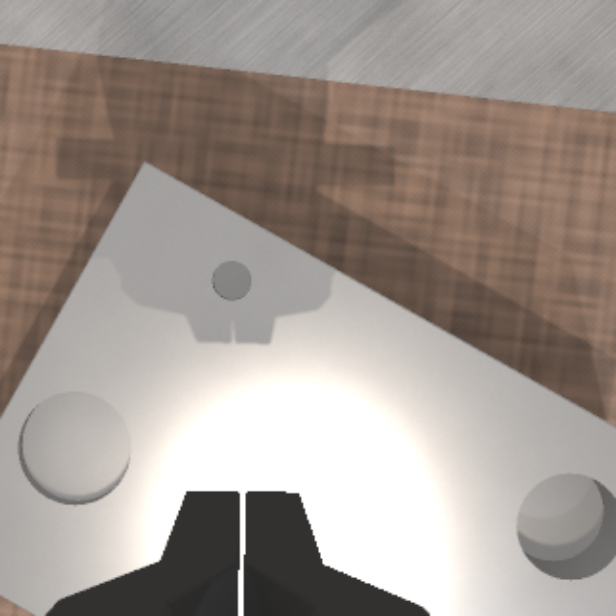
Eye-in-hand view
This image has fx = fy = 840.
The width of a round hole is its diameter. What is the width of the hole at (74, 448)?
3.3 cm
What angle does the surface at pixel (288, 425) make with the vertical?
90 deg
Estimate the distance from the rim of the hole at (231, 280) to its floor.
0.5 cm
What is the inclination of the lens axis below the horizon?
85 deg
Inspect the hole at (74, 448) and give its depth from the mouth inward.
0.4 cm
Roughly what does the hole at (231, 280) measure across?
1.1 cm
